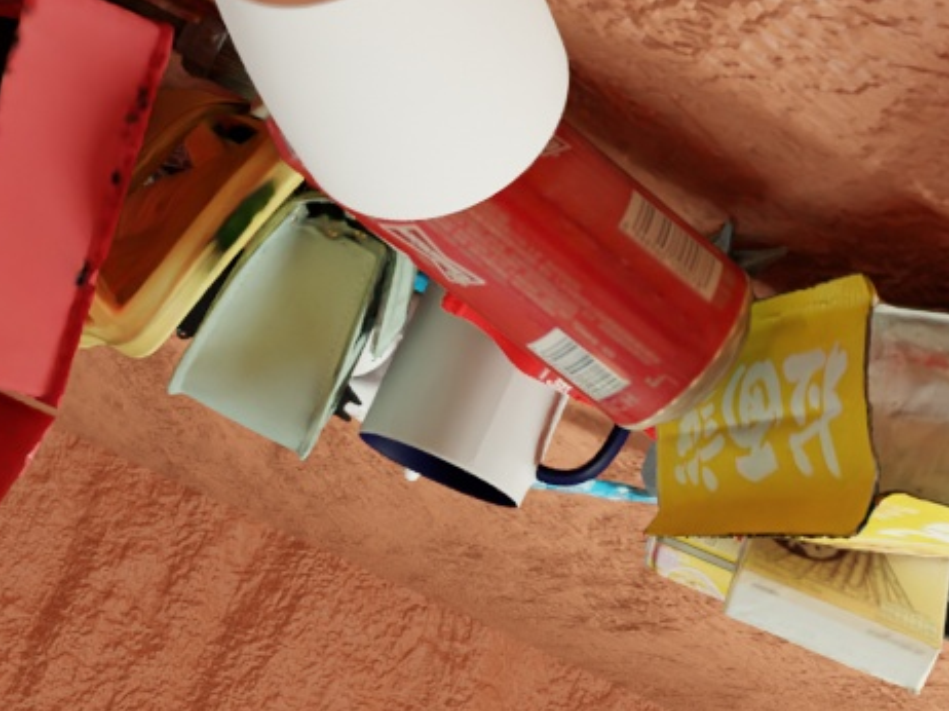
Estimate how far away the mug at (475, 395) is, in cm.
83.6
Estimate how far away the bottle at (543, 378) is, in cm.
79.0
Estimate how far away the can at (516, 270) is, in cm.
60.6
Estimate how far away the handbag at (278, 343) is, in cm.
76.3
